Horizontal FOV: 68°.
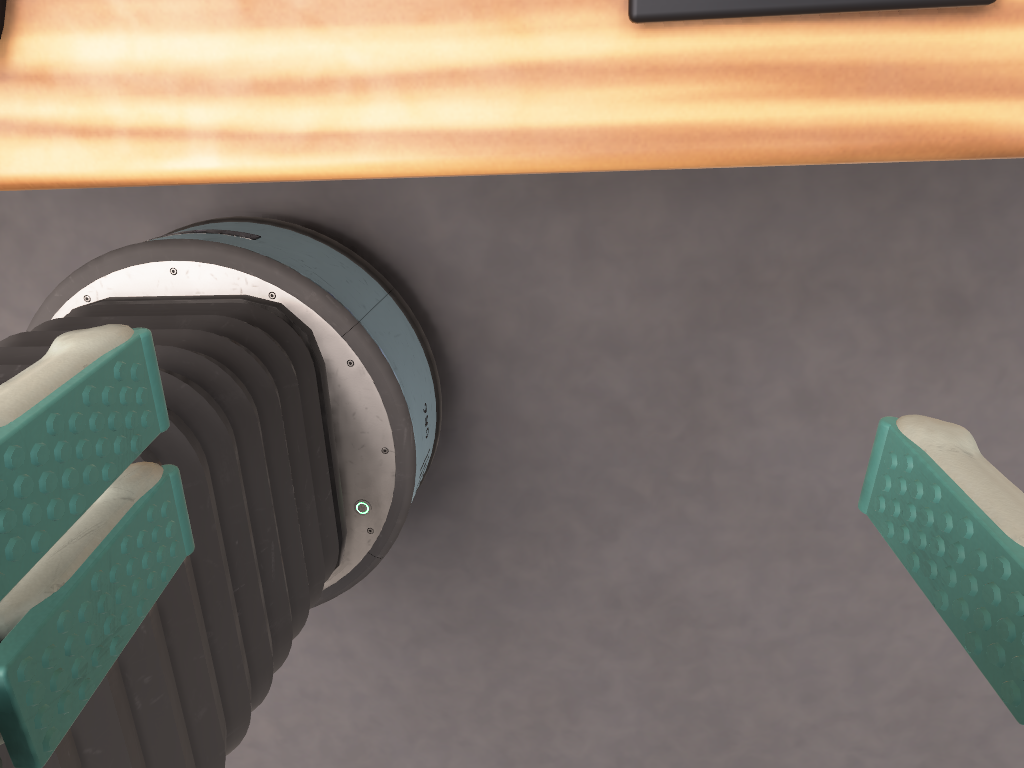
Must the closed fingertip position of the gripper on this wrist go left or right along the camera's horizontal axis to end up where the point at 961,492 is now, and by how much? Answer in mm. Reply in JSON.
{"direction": "right", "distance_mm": 62}

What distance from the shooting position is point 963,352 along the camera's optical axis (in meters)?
1.03

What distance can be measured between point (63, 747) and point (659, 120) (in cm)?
46.5

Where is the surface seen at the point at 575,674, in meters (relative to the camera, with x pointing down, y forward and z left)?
(0.492, 1.280, -0.107)

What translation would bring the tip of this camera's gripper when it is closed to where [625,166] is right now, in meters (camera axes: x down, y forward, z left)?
(-0.094, 0.152, -0.041)

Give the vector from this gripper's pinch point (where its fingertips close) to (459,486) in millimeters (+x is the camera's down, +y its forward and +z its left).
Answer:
(147, 1043, 83)

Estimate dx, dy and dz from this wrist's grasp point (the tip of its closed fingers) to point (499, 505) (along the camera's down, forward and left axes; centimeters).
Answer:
(17.8, 104.8, 2.1)

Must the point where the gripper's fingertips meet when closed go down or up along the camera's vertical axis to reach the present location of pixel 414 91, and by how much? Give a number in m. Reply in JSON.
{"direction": "up", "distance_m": 0.120}

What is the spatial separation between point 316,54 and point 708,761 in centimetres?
136.5

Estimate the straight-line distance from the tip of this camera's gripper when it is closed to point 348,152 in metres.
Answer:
0.20

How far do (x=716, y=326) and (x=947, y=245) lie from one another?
308 millimetres

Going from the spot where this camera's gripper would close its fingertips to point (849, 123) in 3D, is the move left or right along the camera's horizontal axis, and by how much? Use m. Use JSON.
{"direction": "right", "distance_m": 0.119}

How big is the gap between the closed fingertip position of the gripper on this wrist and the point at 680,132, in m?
0.19

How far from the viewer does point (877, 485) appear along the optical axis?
0.13 metres

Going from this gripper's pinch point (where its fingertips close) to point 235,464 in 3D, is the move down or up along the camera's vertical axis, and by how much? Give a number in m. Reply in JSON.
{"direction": "down", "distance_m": 0.057}

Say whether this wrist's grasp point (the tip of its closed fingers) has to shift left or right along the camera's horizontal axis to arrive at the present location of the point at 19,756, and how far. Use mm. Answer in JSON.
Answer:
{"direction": "left", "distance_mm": 65}

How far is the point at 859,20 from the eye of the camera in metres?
0.26

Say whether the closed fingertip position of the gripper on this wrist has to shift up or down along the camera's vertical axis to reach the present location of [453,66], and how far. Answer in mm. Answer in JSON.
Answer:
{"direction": "up", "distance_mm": 127}

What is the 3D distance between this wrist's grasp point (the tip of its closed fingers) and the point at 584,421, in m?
0.99

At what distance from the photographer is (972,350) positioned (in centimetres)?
103.0
